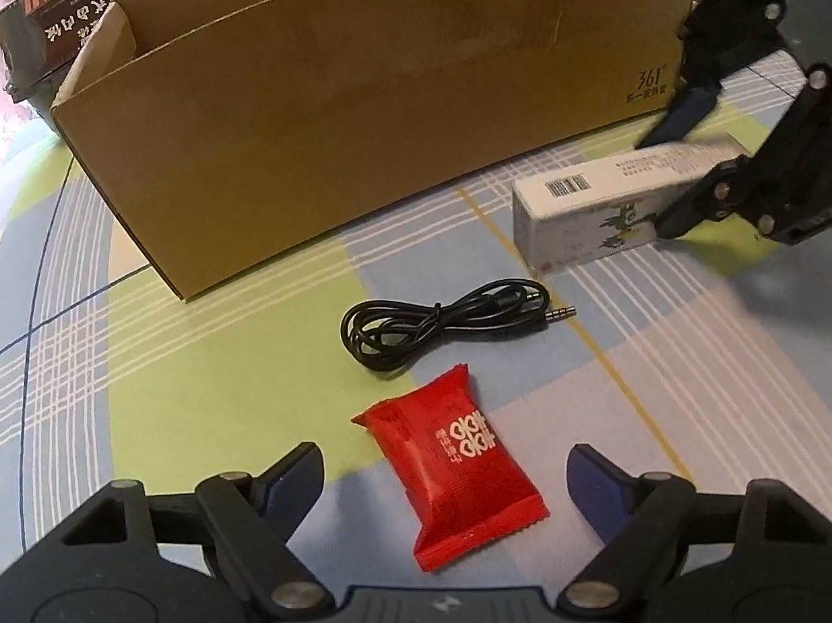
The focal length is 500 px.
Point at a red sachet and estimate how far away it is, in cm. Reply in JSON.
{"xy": [469, 494], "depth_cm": 15.5}
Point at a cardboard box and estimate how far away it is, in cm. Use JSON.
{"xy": [319, 72], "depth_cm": 18.3}
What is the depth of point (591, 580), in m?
0.063
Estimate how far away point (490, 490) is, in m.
0.158
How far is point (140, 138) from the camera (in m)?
0.166
